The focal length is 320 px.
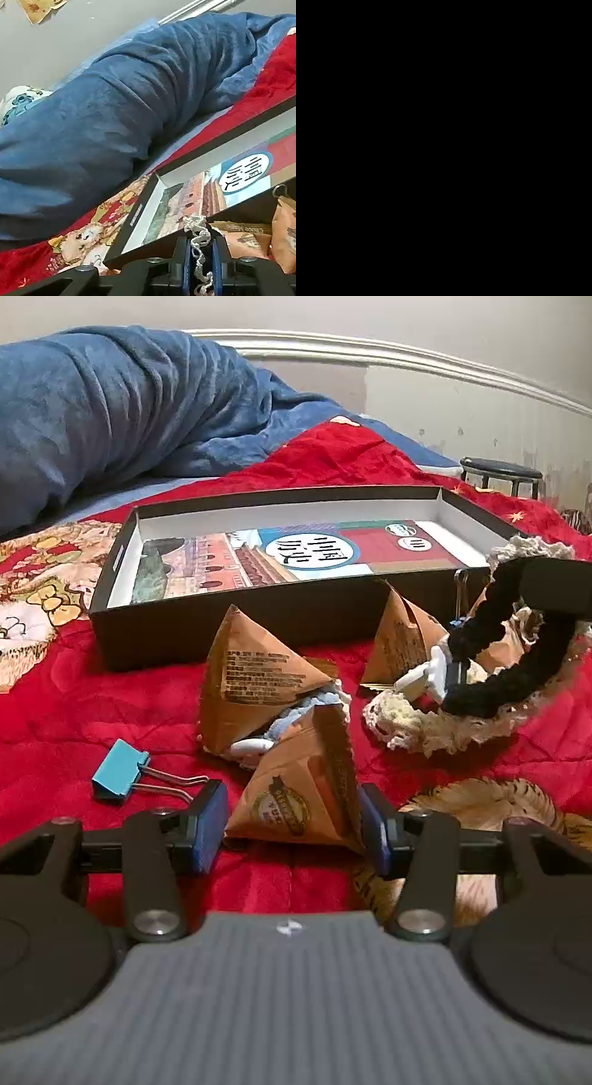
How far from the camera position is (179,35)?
81.4 centimetres

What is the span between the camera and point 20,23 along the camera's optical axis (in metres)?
1.292

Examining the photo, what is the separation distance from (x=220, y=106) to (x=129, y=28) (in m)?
0.612

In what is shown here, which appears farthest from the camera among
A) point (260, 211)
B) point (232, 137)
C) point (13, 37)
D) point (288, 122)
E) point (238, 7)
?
point (13, 37)

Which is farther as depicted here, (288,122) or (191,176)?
(191,176)

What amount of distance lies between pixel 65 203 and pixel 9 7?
1.048 meters

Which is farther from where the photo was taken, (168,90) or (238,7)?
(238,7)

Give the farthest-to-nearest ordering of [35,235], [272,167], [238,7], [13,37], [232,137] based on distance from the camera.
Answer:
[13,37] > [238,7] > [35,235] > [232,137] > [272,167]

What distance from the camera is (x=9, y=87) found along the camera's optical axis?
4.442 ft

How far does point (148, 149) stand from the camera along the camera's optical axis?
837 millimetres

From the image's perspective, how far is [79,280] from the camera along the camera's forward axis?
0.278 ft

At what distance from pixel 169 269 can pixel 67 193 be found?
0.648m

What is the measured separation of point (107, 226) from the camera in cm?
56.6

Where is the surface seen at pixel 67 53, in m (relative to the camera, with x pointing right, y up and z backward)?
(-0.349, 0.397, -1.307)

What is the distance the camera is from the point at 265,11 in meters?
1.198

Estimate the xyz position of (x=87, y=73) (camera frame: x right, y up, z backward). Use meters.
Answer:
(-0.153, 0.181, -0.775)

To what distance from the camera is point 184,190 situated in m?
0.477

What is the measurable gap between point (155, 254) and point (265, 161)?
0.618ft

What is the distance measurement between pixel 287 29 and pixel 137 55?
411 millimetres

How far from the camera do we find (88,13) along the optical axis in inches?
49.82

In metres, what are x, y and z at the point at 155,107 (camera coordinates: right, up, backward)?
(0.018, 0.099, -0.800)

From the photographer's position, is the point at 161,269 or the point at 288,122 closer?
the point at 161,269

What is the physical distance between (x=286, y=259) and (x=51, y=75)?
4.272ft
